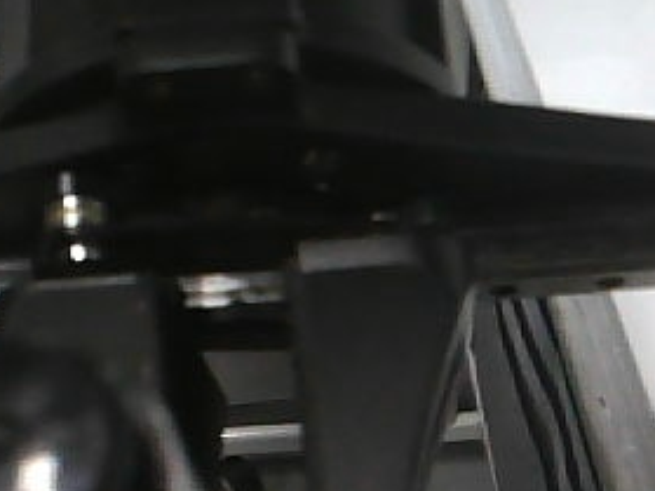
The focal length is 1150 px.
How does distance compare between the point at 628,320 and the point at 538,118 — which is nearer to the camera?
the point at 538,118

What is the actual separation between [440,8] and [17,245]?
6.8cm

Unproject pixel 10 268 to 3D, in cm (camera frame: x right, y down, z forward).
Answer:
(-4.6, 0.3, 16.5)

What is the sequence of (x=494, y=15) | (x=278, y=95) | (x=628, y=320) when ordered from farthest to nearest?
(x=494, y=15) > (x=628, y=320) > (x=278, y=95)

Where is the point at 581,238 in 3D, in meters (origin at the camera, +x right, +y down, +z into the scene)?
(0.033, -0.001, 0.153)

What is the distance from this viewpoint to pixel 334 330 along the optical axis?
0.14m

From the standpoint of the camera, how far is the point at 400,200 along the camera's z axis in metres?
0.15

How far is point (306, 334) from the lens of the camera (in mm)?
142

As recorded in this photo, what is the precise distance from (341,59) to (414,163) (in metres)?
0.02

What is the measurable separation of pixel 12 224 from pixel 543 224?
7.3 cm

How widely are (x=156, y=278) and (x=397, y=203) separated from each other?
0.03 meters

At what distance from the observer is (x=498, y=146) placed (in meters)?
0.15

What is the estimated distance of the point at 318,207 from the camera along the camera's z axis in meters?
0.15

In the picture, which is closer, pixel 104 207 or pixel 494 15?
pixel 104 207

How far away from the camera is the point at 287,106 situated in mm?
146

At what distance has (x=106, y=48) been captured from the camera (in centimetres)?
15.2

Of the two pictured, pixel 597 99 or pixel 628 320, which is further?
pixel 597 99

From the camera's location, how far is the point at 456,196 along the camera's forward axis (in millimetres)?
151

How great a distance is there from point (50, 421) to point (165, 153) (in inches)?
3.49

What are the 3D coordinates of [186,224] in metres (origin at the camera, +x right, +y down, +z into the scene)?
(-0.019, -0.003, 0.154)

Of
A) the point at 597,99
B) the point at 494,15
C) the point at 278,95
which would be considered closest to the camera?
the point at 278,95

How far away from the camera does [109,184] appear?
0.506 ft

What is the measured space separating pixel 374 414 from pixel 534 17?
0.37 metres
